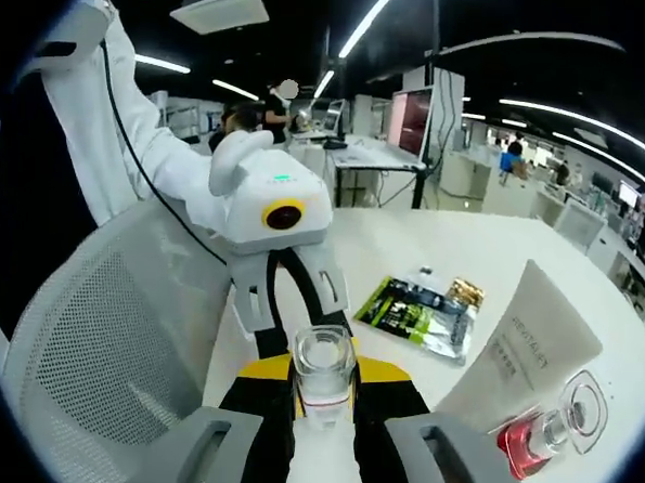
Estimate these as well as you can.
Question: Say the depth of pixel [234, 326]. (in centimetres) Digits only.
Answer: 27.0

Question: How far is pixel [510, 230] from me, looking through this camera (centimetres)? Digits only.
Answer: 56.5

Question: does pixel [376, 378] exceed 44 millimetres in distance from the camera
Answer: Yes.

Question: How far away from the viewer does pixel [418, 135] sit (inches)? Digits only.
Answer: 22.9

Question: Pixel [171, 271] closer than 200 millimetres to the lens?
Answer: No.

